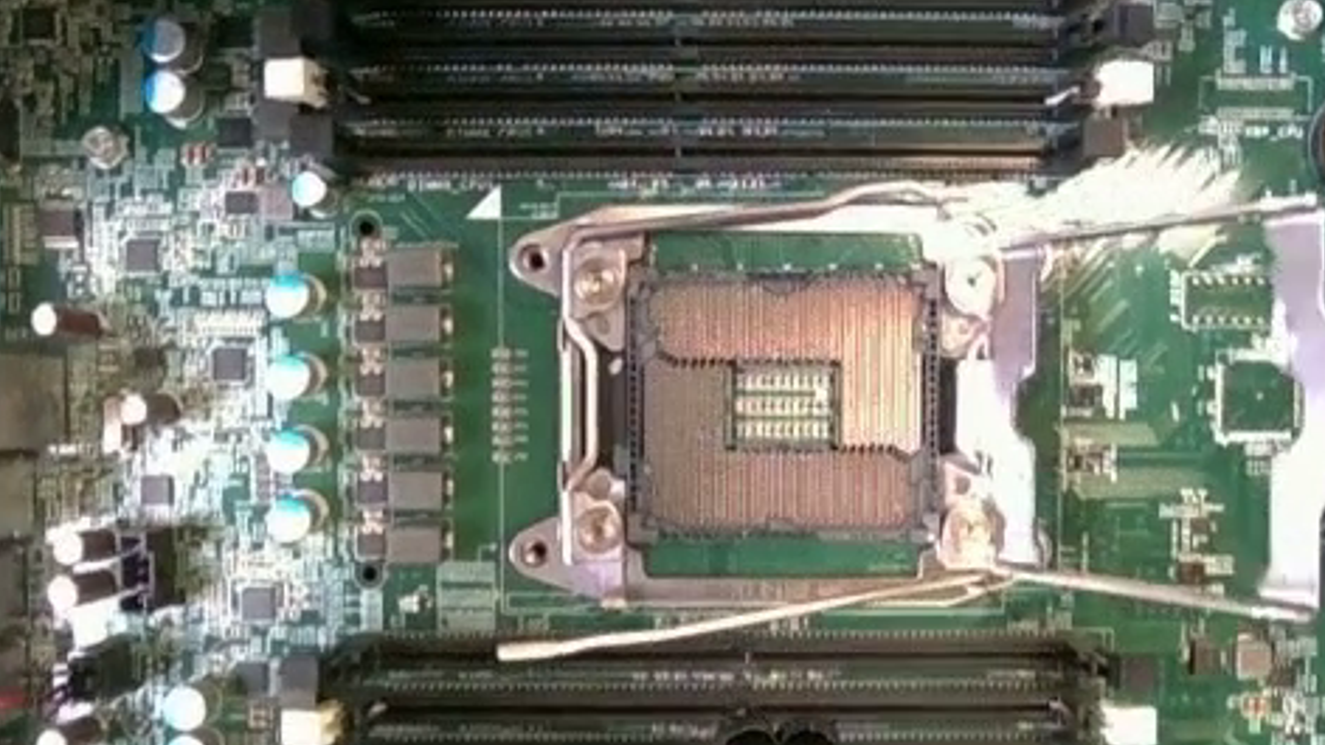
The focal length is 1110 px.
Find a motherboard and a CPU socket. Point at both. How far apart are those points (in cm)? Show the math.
Motherboard: at (164, 316), depth ≈ 21.2 cm
CPU socket: at (769, 409), depth ≈ 21.1 cm
Offset across the image ≈ 11.7 cm
Depth offset = 21.2 − 21.1 = 0.1 cm
Straight-line distance = √(offset across the image² + depth offset²) = √(11.7² + 0.1²) = 11.7 cm
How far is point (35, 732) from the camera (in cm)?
21.4
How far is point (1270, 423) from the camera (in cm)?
21.3
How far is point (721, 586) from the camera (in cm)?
21.2
